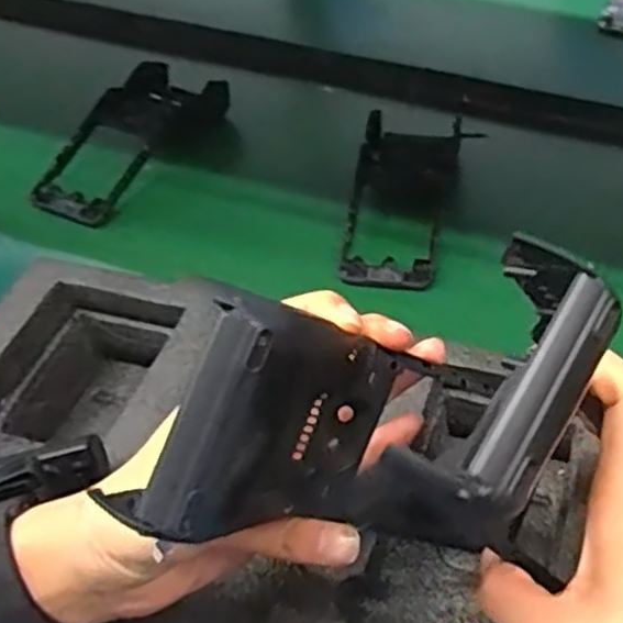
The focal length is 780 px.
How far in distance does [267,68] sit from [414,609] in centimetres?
59.1

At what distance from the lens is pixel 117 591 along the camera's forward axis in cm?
31.8

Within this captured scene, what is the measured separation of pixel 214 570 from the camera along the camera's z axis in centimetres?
33.0

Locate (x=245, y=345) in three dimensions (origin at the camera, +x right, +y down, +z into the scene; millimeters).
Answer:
(-15, 10, 227)

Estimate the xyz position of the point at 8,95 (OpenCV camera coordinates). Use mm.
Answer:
(-317, -239, 970)

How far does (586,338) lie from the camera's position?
0.647 ft

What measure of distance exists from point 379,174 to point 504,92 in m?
0.177

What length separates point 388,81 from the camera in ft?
2.509

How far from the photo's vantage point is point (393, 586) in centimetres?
36.5

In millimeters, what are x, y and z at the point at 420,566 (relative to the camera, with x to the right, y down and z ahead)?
(55, 123, 368)

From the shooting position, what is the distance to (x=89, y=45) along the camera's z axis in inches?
35.89

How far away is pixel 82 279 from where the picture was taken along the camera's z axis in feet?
1.617

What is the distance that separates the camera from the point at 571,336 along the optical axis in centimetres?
19.5

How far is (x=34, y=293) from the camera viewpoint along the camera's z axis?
0.488 meters
